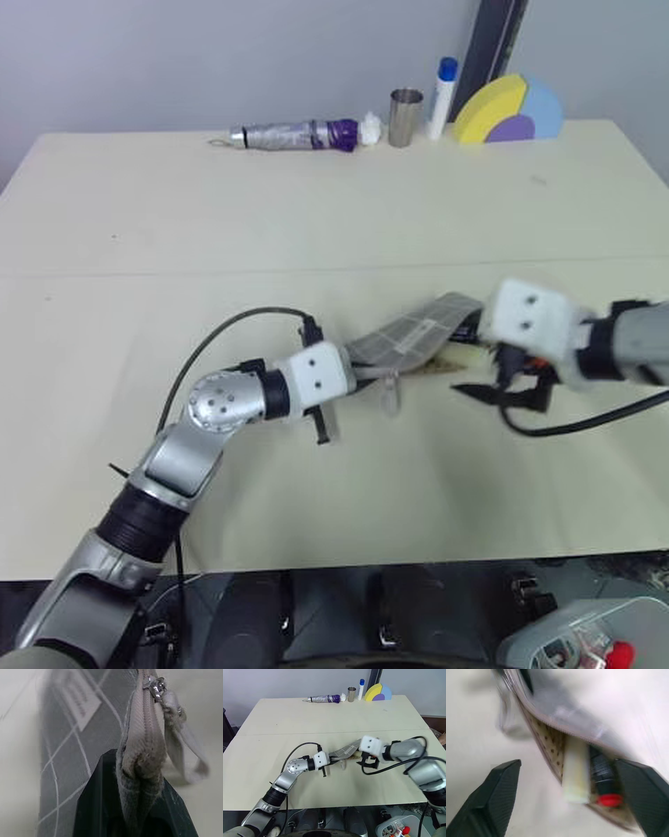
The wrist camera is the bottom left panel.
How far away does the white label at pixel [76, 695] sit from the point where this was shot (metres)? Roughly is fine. about 0.16 m
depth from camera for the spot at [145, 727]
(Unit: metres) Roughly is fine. about 0.07 m
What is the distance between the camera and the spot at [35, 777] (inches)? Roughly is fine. about 7 in
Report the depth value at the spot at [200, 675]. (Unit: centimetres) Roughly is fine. about 20 cm
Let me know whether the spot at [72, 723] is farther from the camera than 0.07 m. yes
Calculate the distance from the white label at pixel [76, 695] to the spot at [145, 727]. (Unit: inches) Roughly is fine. about 4 in
